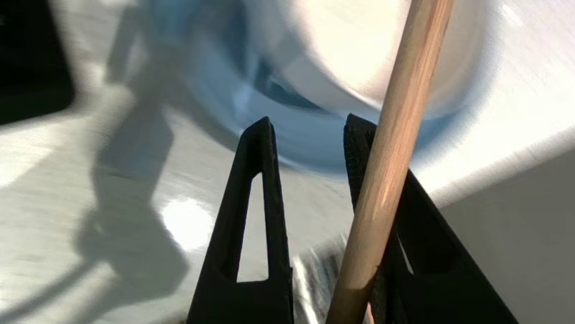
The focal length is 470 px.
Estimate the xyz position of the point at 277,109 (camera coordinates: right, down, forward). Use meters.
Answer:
(-0.006, -0.027, 0.236)

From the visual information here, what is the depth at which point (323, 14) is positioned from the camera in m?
0.23

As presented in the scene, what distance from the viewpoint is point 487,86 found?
0.30m

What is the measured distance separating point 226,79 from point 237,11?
0.03m

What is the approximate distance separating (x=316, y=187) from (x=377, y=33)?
87 millimetres

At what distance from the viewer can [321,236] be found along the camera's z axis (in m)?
0.25

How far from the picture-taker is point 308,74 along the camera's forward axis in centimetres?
23.4

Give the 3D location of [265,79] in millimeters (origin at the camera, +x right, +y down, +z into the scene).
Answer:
(-12, -42, 233)

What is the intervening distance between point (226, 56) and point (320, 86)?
5.0 centimetres

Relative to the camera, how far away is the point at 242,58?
9.02 inches

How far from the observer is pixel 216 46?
0.23m

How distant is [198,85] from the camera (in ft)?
0.73

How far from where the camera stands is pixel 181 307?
0.749 ft
